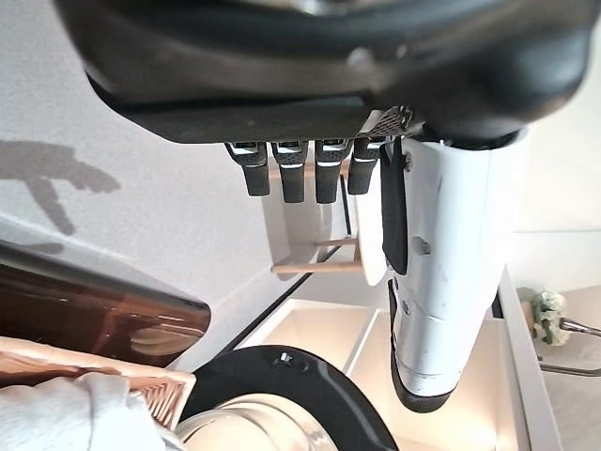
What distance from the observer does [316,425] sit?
34.0cm

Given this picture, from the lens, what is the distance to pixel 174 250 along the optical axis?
0.70 meters

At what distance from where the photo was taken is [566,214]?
1.04 m

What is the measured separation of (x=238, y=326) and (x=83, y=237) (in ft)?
1.58

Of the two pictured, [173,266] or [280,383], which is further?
[173,266]

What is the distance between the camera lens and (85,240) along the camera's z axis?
0.55 meters

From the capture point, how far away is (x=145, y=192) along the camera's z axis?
2.113 ft

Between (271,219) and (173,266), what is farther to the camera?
(271,219)

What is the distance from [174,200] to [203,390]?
43.6 cm

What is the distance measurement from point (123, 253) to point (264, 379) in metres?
0.40

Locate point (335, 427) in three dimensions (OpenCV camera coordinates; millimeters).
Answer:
(30, 229, 336)

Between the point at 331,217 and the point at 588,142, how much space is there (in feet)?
3.12

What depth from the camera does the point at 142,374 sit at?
0.865ft

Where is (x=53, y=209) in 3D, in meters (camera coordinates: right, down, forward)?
(-0.429, -0.020, 0.511)

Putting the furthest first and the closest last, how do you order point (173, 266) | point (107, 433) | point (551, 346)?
point (551, 346)
point (173, 266)
point (107, 433)

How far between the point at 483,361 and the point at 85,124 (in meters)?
0.91

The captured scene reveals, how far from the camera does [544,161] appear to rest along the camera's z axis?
1.02m

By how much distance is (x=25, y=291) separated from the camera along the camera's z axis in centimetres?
24.6

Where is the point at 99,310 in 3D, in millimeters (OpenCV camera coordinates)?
(-202, 87, 294)

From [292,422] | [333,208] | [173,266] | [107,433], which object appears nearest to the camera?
[107,433]

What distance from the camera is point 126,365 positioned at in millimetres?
251

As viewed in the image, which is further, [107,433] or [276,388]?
[276,388]

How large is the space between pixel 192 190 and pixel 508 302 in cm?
77.2
